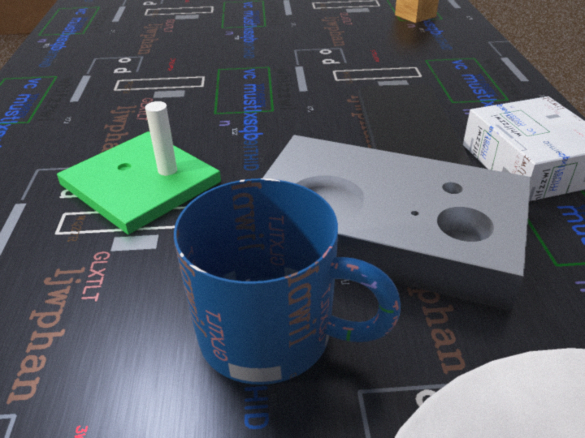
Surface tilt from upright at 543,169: 0°
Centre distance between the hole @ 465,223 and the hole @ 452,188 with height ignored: 0.036 m
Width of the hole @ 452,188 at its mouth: 0.013 m
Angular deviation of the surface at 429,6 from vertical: 0°
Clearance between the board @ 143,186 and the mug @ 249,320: 0.086 m
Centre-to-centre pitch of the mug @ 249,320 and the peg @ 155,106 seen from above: 0.160 m
